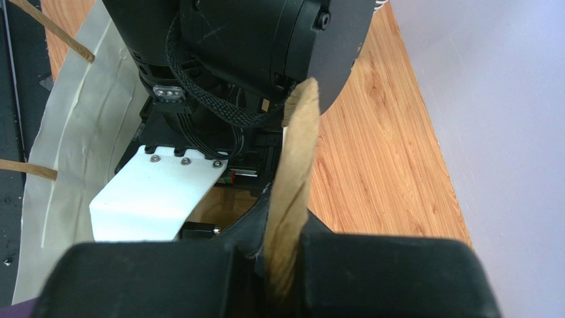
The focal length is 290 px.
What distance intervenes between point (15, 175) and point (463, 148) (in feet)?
2.479

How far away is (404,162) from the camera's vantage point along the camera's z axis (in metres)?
0.595

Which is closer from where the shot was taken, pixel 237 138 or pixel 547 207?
pixel 237 138

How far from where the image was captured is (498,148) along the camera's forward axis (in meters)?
0.557

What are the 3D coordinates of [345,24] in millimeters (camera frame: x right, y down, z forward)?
(25, -49, 105)

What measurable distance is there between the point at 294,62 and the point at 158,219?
104 mm

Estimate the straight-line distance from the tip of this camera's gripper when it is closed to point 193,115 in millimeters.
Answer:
66

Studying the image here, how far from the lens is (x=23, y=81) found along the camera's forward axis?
336 mm

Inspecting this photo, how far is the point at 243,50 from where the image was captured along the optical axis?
98mm

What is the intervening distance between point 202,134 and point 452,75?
0.624m

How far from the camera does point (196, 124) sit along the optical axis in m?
0.170

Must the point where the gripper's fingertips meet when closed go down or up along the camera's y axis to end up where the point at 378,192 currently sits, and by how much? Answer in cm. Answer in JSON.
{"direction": "down", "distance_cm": 4.8}

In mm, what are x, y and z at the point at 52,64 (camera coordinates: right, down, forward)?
(-282, -116, 351)

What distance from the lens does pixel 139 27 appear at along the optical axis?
0.120 metres

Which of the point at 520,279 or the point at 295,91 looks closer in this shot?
the point at 295,91

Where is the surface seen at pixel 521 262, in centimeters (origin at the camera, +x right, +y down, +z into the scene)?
(47.7, 20.5, 55.5)

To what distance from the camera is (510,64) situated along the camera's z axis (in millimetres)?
516

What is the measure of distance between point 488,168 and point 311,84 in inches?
25.27

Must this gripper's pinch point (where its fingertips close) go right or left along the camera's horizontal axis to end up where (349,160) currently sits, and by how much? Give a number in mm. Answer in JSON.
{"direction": "right", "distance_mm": 132}

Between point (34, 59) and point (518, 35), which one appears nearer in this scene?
point (34, 59)

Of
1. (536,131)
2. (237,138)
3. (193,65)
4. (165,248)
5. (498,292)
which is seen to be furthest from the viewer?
(498,292)

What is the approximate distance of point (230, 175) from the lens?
0.179 metres

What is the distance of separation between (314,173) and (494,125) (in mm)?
380

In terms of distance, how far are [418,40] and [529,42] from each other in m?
0.217

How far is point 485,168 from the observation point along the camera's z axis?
582 millimetres

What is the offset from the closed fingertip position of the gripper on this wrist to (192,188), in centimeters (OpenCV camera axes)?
(-4.7, 0.0, 0.9)

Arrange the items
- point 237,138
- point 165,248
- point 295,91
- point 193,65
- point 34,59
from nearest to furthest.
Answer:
1. point 165,248
2. point 295,91
3. point 193,65
4. point 237,138
5. point 34,59
